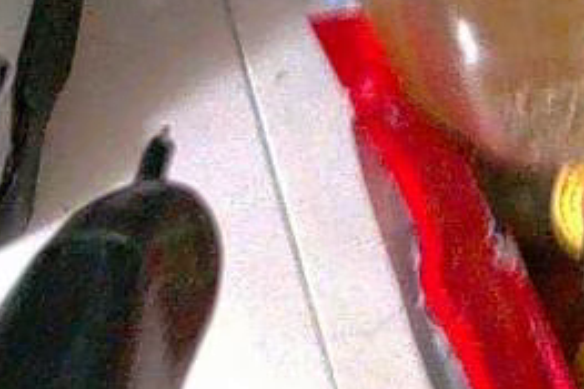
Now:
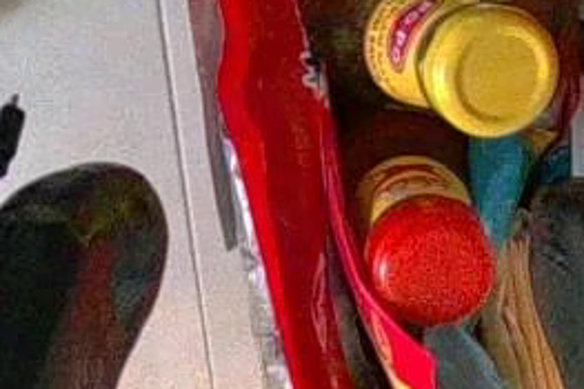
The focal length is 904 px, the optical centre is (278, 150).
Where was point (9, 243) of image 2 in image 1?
on the gripper
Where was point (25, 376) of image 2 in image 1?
on the gripper
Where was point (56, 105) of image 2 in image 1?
hidden
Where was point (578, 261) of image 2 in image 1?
on the gripper
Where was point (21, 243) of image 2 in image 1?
on the gripper
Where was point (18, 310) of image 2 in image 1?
on the gripper
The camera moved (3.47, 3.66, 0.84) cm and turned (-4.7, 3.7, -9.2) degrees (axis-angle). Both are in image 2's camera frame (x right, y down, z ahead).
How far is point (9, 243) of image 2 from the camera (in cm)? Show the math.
Match in image 1: it moves with the camera, so can't triangulate
Depth by eye ≈ 7.5 cm
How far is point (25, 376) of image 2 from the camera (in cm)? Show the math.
Match in image 1: it moves with the camera, so can't triangulate
Depth by eye ≈ 6.4 cm
